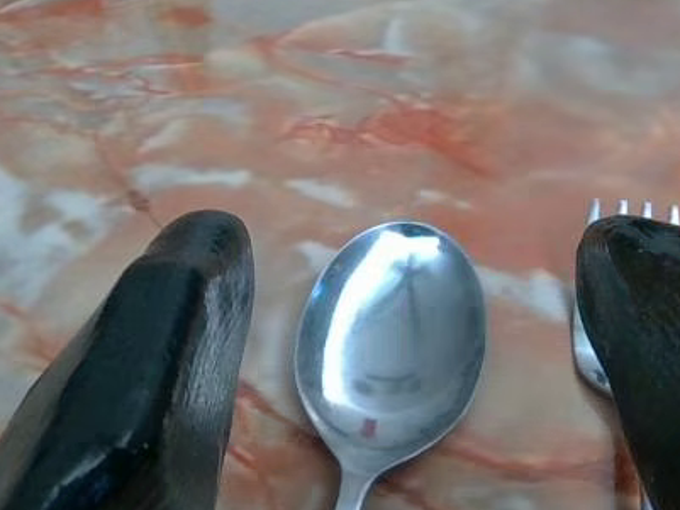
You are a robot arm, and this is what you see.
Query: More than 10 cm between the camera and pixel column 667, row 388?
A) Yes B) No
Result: B
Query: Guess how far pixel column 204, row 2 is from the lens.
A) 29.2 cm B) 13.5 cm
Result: A
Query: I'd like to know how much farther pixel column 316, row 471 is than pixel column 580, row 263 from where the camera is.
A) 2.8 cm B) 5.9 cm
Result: A
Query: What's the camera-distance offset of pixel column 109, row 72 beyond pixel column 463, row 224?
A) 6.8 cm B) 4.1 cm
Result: A
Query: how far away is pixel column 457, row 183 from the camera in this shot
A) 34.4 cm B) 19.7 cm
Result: B
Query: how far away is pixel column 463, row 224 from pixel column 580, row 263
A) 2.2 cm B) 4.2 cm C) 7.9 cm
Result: C
